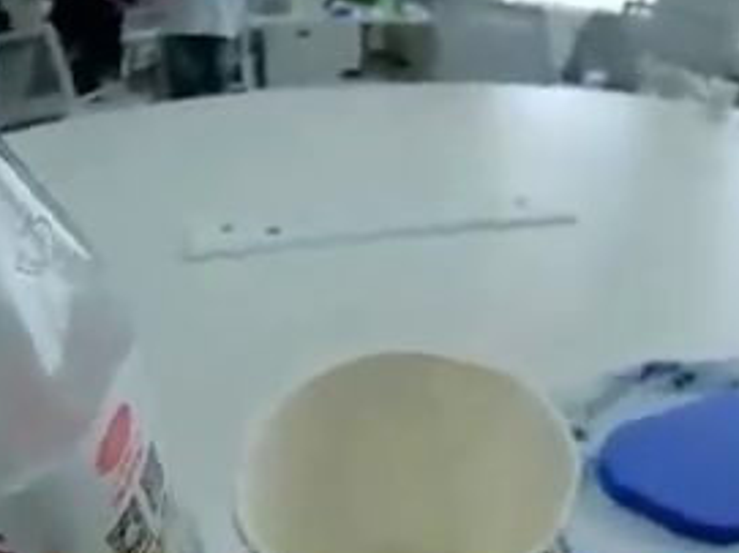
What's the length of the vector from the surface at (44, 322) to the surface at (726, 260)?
Around 18.0 in
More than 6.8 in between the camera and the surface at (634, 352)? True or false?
True
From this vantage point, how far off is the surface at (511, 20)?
Around 75.8 in
